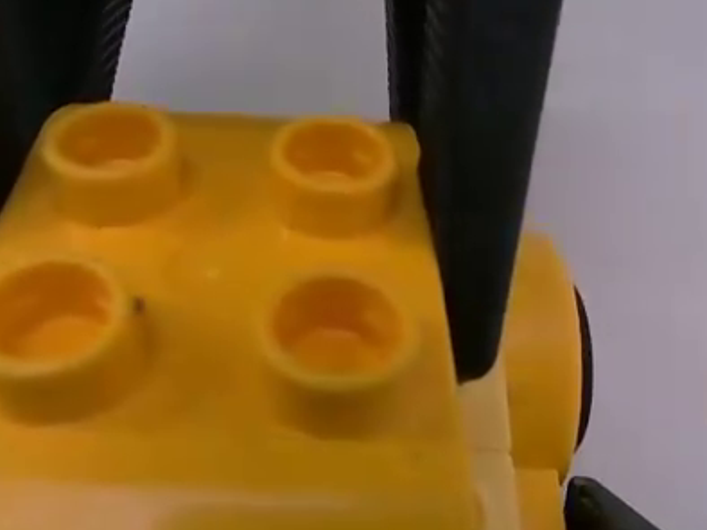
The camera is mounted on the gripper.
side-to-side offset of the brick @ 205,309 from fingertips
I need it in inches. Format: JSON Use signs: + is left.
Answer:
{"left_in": 0.3}
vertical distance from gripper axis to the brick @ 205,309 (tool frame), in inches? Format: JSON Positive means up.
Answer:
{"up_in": 2.0}
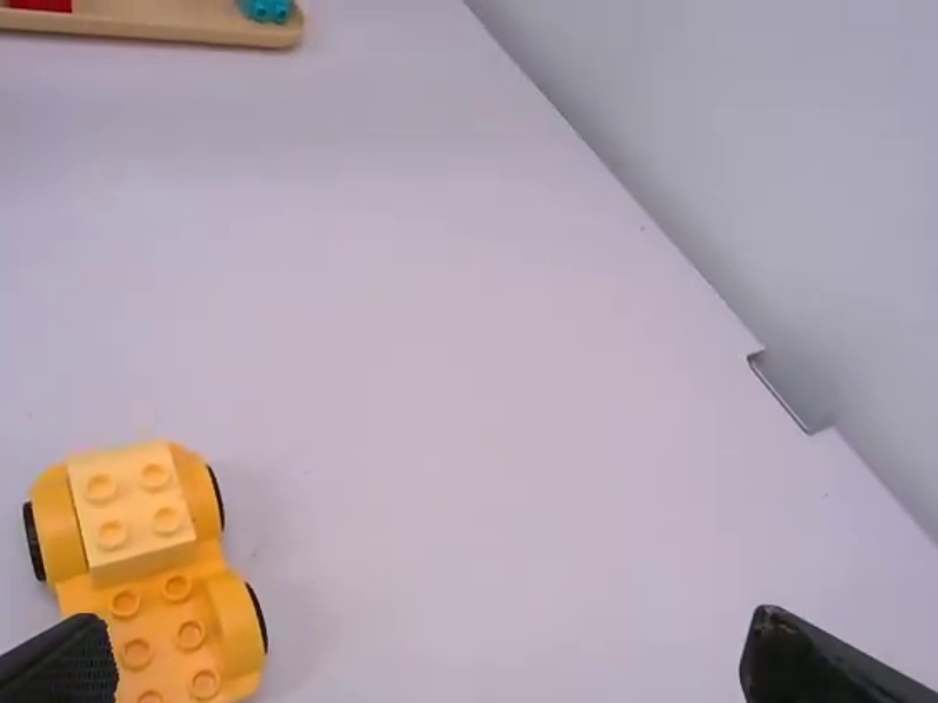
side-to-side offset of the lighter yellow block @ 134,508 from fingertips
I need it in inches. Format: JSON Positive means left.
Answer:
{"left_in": 3.6}
